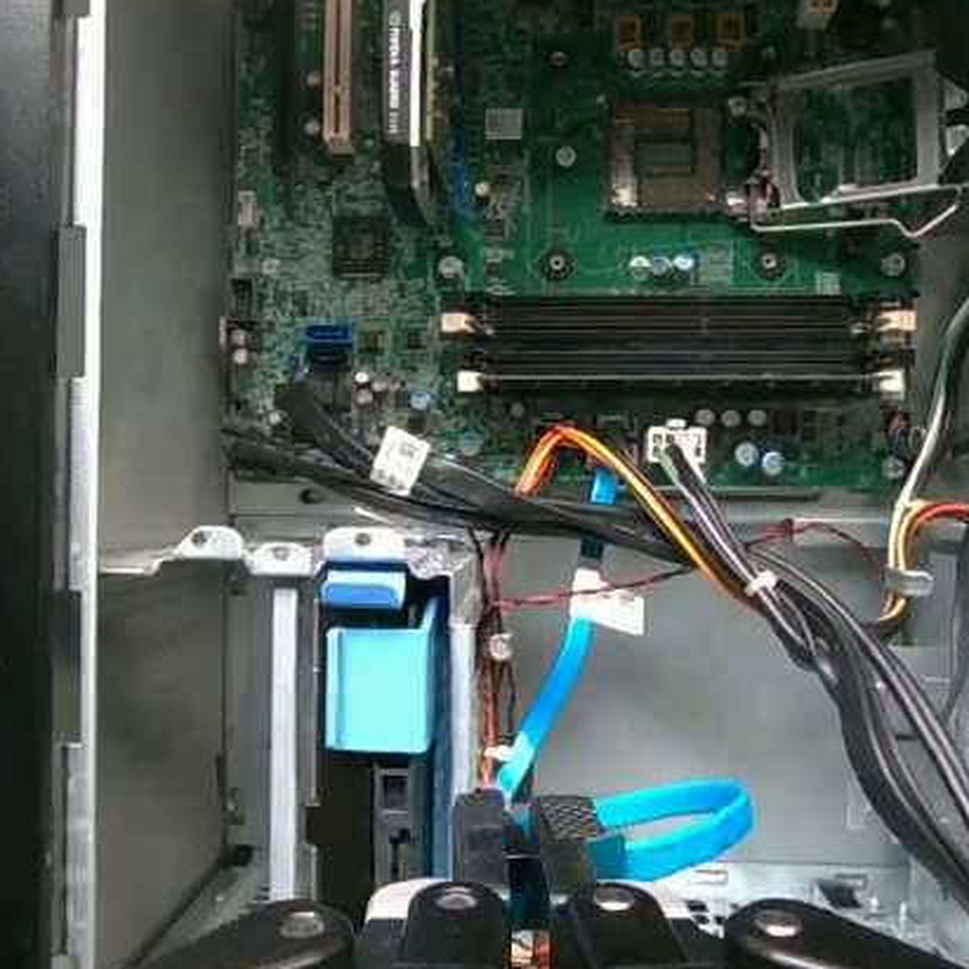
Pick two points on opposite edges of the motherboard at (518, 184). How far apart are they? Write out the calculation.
Physical span: about 24.8 cm
Endpoints: (239, 175), (953, 199)
Span in pixels = sqrt((953 - 239)^2 + (199 - 175)^2) = 714 px
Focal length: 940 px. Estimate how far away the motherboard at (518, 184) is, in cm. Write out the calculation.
Depth = focal length * physical span / span in pixels = 940 * 24.8 / 714 = 32.6 cm
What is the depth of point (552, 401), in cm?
33.3
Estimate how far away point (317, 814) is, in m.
0.205
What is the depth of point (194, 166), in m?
0.310
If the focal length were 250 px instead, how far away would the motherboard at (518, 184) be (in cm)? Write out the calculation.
Depth = focal length * physical span / span in pixels = 250 * 24.8 / 714 = 8.7 cm
